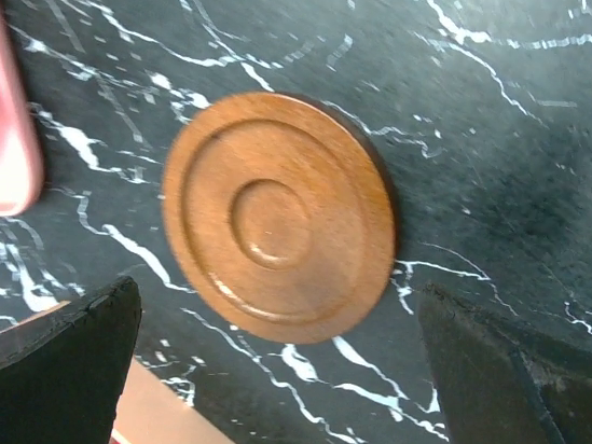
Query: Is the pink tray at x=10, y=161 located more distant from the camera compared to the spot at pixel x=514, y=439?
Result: yes
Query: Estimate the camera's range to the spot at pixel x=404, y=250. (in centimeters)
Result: roughly 18.3 cm
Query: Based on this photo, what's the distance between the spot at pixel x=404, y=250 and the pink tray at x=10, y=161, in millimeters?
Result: roughly 234 mm
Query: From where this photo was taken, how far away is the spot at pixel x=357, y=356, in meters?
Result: roughly 0.207 m
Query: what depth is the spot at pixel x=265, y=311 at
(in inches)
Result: roughly 8.3 in
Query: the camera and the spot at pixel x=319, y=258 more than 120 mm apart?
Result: yes
